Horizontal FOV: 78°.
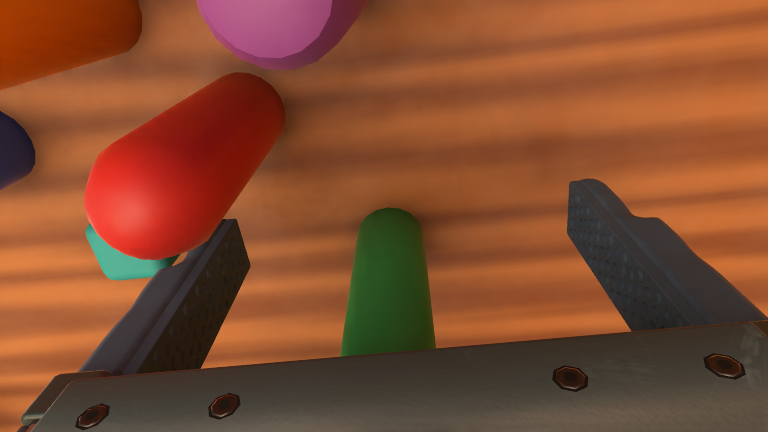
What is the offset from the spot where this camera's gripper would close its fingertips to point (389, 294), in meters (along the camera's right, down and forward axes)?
(-0.004, 0.020, -0.022)

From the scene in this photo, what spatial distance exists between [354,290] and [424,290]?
0.89 inches

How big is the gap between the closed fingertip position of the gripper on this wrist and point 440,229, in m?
0.039

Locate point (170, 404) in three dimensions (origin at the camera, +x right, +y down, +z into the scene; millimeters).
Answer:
(-33, 29, 73)

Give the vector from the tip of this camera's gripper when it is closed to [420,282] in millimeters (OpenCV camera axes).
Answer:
(6, 18, -9)

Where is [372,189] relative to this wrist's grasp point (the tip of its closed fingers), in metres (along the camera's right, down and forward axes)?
(-0.011, -0.014, 0.027)

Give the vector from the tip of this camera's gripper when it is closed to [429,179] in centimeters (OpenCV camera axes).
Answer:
(1.2, -1.8, 2.4)

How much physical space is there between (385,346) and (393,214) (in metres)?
0.075

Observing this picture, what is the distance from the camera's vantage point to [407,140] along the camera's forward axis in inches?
7.13

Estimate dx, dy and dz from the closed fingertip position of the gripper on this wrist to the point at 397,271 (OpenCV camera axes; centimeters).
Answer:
(-0.2, 1.5, -1.0)

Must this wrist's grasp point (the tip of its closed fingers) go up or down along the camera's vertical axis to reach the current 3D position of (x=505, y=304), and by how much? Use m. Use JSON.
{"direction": "down", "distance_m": 0.037}

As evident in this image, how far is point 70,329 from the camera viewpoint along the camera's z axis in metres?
0.227

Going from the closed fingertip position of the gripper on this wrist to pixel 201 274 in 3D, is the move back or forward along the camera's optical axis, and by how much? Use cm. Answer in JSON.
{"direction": "back", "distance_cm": 3.0}

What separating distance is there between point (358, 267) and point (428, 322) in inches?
1.40

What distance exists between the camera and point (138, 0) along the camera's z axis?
16.1cm

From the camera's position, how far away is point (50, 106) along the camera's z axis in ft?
0.583

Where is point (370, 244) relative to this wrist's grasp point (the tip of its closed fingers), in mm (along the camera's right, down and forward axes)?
(-11, 7, 8)

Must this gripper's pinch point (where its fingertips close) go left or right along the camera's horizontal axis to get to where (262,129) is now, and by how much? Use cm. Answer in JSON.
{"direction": "left", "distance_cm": 4.4}

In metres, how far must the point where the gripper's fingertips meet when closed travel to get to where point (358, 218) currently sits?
0.037

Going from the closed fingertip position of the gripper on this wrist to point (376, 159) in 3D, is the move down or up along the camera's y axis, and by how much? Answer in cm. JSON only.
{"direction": "up", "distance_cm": 2.5}
